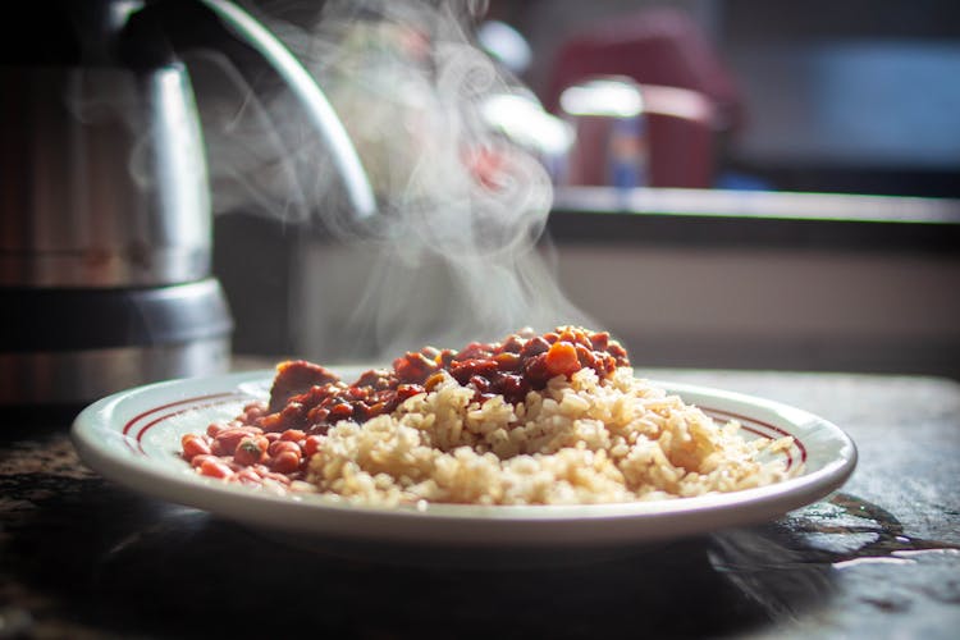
the bean sauce located at (380, 392) depth (from camera) = 24.9 inches
the bean sauce located at (380, 392) → the piece of meat located at (297, 380) length = 1.7 inches
farther from lens, the food on plate located at (484, 429) or the piece of meat located at (297, 380) = The piece of meat
nearer of the surface at (30, 411) and the surface at (556, 373) = The surface at (556, 373)
depth of the surface at (145, 159) = 28.7 inches
